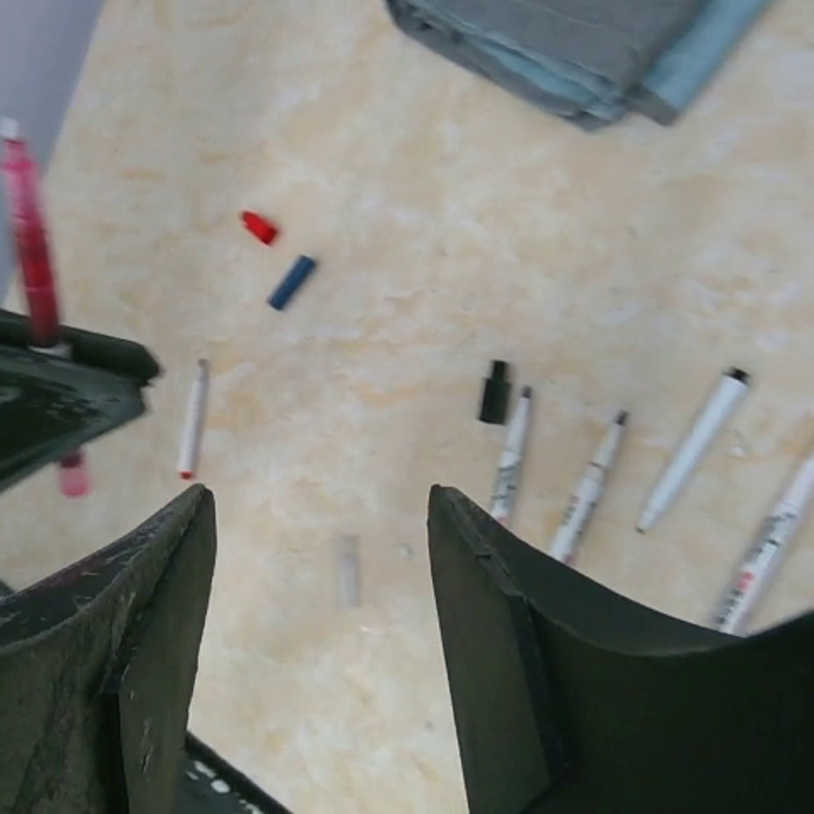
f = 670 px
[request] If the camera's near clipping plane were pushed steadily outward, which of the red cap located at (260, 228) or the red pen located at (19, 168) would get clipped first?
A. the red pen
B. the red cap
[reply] A.
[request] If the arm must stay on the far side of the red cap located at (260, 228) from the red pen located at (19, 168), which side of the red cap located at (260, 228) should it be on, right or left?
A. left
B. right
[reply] B.
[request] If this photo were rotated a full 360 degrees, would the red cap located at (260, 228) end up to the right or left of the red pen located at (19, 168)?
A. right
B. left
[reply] A.
